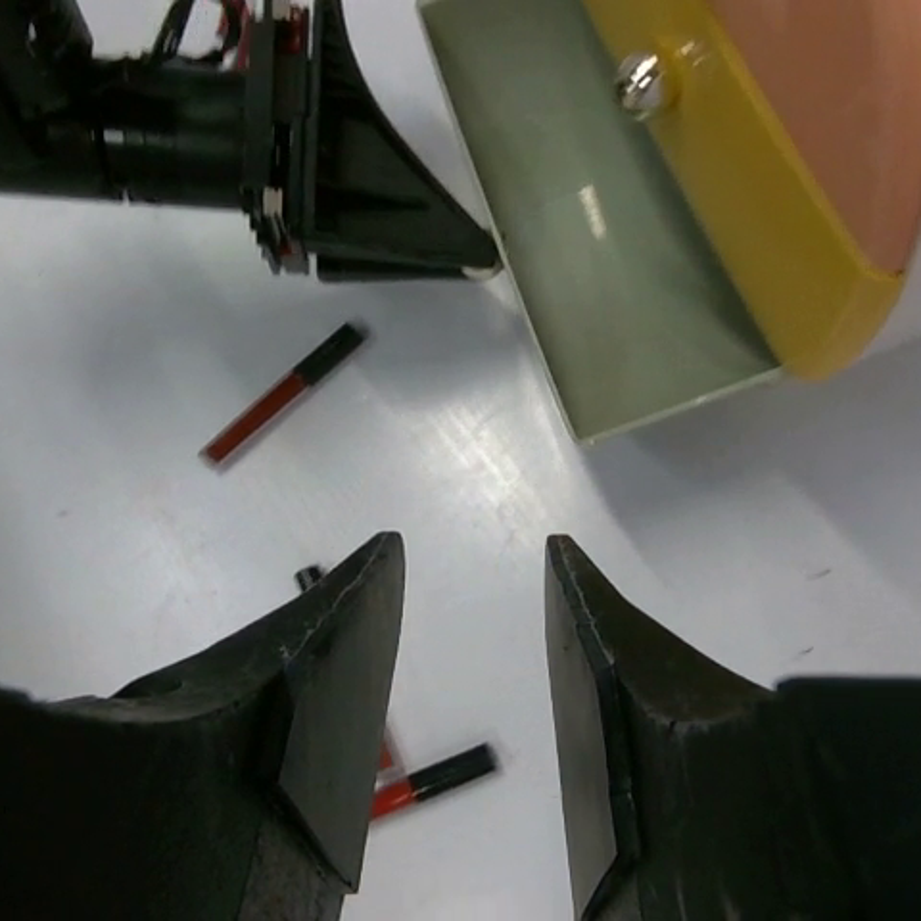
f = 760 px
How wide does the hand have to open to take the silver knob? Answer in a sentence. I'd say 0.016 m.
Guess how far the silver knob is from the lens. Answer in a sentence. It's roughly 0.251 m from the lens.
